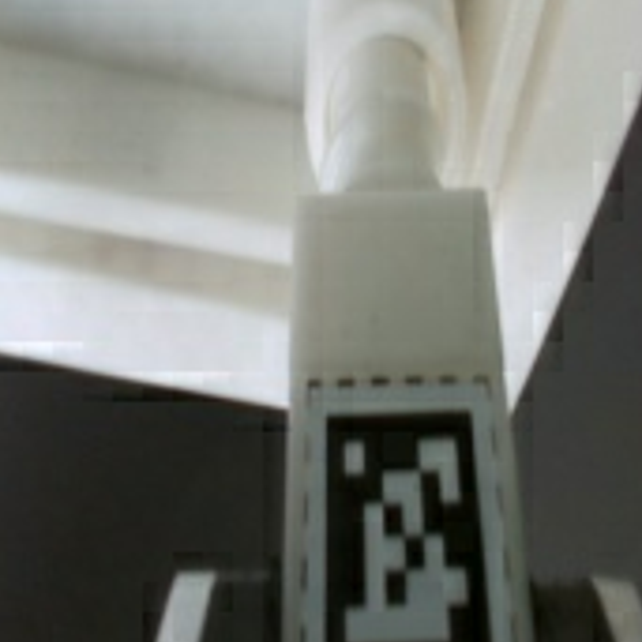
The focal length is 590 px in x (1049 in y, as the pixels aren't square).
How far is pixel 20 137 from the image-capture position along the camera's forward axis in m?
0.138

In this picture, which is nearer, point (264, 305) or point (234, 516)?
point (264, 305)

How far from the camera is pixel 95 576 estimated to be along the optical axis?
0.259 metres

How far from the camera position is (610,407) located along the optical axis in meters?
0.207

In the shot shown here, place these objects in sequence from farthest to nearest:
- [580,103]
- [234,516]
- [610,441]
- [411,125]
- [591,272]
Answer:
[234,516], [610,441], [591,272], [580,103], [411,125]

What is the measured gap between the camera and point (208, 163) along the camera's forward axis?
0.141 meters

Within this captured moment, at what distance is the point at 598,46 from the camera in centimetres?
11.2

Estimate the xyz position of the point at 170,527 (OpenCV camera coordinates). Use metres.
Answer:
(-0.060, 0.046, 0.243)

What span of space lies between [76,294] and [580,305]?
146mm

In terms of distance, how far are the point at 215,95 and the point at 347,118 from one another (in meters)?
0.064

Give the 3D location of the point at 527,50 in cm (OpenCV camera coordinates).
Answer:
(4.0, -3.0, 11.3)

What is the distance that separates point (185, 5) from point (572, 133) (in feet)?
0.288

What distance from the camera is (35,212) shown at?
0.138 metres

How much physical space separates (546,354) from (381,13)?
0.392 feet

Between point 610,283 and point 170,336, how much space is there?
0.131 m

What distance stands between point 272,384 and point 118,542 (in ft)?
0.394

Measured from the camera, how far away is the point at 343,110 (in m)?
0.098

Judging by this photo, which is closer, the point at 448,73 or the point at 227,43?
the point at 448,73

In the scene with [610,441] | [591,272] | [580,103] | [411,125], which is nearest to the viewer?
[411,125]

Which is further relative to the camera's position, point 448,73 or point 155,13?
point 155,13

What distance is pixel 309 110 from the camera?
11.9cm

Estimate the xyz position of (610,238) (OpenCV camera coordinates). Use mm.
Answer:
(86, -14, 173)

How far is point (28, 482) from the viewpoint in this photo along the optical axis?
0.752 ft
